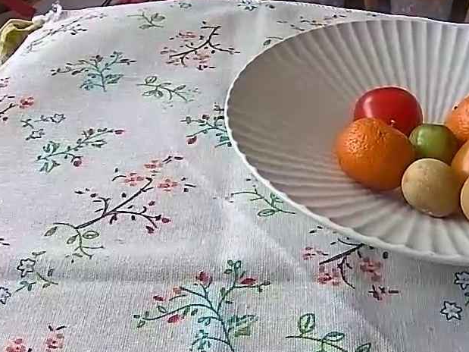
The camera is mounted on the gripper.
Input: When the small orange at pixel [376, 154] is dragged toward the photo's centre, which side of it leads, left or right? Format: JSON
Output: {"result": "left"}
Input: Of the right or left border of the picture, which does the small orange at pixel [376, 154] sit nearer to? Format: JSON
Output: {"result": "right"}
